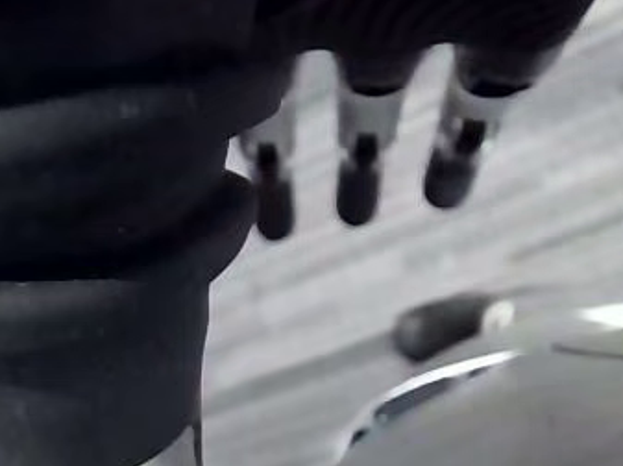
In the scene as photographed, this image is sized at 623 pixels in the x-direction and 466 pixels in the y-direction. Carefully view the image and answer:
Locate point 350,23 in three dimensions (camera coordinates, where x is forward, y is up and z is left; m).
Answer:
(0.092, 0.033, -0.006)

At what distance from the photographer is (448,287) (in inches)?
22.61

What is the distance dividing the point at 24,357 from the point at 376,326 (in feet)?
1.81

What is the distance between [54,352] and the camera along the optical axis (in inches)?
2.13

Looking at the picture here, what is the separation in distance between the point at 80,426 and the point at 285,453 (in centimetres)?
58.3

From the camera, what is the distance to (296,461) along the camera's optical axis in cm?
59.3

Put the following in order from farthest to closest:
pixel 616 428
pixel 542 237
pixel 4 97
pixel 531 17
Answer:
pixel 542 237, pixel 616 428, pixel 531 17, pixel 4 97

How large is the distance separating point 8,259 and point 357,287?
56.1cm

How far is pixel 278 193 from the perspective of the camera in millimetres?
183

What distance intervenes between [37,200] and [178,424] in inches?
1.35

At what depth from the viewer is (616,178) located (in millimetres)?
542

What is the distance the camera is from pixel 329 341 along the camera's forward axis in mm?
603

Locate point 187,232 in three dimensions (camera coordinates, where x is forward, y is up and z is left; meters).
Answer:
(0.060, 0.000, 0.013)

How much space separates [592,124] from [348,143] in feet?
1.54

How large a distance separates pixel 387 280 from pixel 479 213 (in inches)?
4.57

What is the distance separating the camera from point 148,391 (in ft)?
0.20

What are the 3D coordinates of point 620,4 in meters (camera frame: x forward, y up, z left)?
(0.569, 0.220, -0.300)

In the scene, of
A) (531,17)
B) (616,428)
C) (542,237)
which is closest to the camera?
(531,17)

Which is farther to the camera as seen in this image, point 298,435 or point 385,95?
point 298,435

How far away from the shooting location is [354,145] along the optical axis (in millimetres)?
177

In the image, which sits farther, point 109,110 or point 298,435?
point 298,435

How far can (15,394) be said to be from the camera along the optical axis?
2.20 inches

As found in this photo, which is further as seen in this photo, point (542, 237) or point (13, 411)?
point (542, 237)
